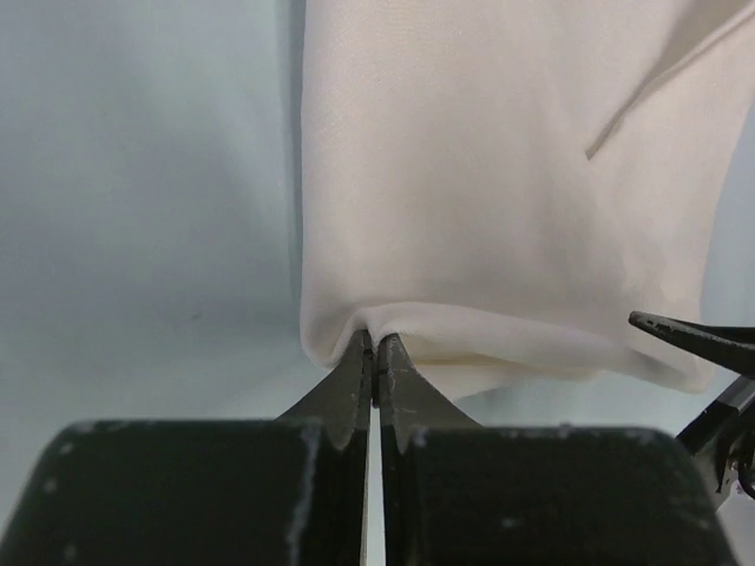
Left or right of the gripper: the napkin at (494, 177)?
Right.
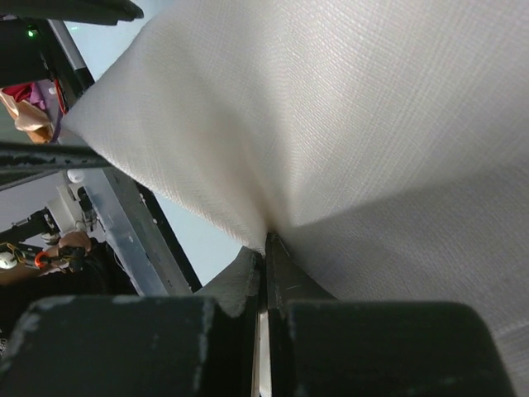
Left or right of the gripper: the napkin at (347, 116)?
Right.
